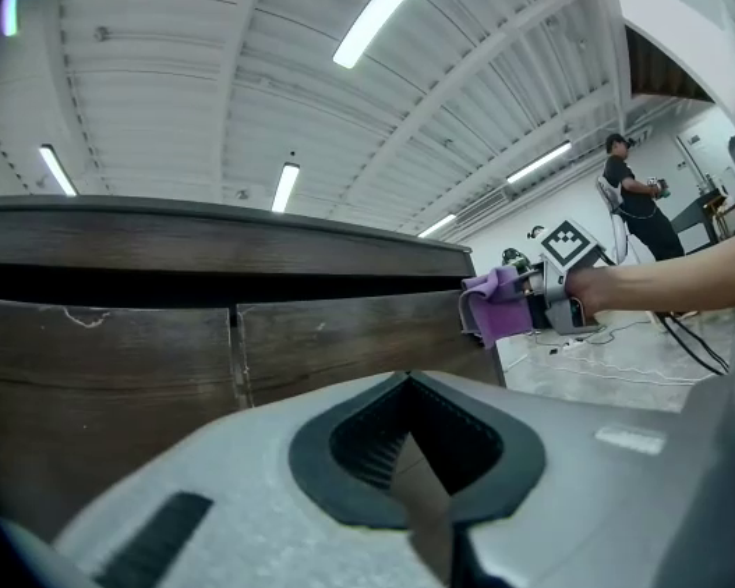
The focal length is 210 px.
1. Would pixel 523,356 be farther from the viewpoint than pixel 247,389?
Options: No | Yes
Yes
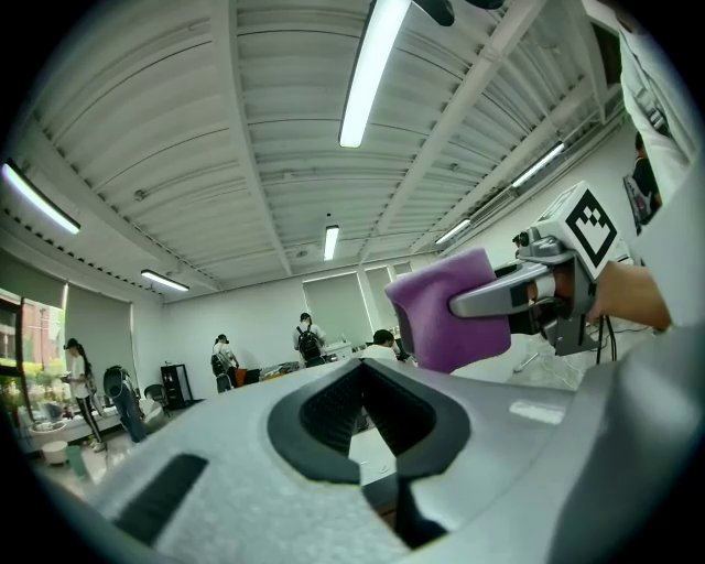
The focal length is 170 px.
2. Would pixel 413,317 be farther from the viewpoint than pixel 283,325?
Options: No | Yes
No
